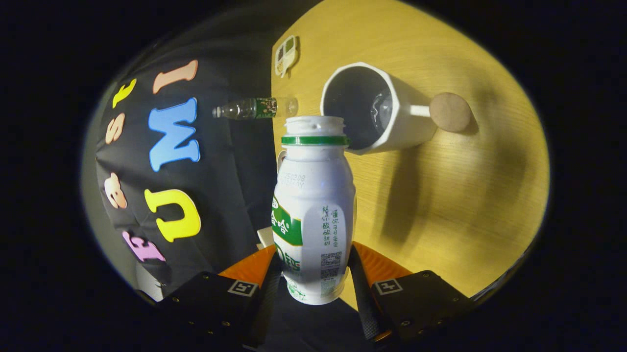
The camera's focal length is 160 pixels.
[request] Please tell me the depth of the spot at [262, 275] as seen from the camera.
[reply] 8.4 centimeters
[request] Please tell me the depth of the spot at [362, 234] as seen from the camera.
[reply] 30.7 centimeters
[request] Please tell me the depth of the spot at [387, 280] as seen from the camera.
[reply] 6.8 centimeters
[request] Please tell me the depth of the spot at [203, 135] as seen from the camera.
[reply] 54.9 centimeters
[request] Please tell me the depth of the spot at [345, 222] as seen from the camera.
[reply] 8.9 centimeters
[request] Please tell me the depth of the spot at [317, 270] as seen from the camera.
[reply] 9.6 centimeters
